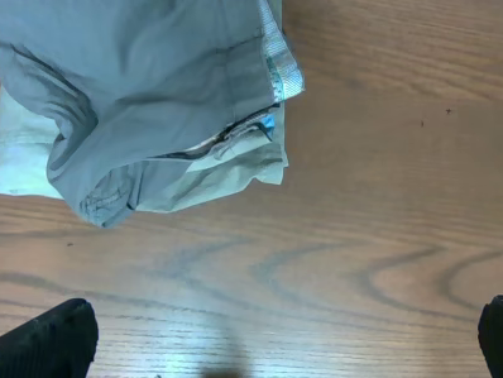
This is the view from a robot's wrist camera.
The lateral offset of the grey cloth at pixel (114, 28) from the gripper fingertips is 16.6 cm to the left.
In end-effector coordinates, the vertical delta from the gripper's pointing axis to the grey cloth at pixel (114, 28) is 2.6 cm up.
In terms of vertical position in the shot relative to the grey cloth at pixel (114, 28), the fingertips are further down.
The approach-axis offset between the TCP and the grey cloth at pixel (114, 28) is 33.5 cm.
